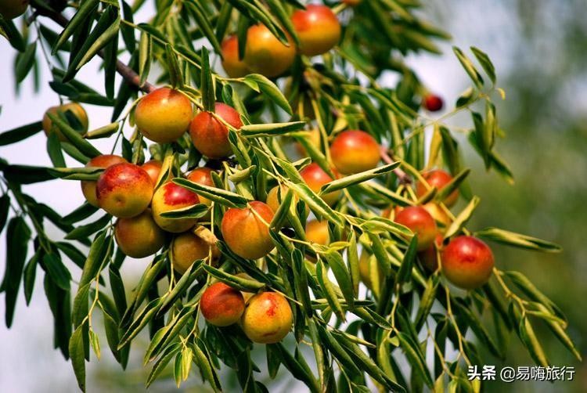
- less depth (the green leaf near 517,239 vs the jujube fruit near 248,230): The jujube fruit.
- Euclidean distance the green leaf near 517,239 to the jujube fruit near 248,230: 23.3 cm.
- the surface at 441,198 / the surface at 355,156 distance: 6.1 cm.
- farther of the surface at 223,114 and the surface at 355,156: The surface at 355,156.
- the surface at 441,198 depth from viewpoint: 68.7 cm.
- the surface at 294,255 depth (from camera): 51.8 cm.
- spatial distance the surface at 223,114 to the surface at 294,255: 8.5 cm.
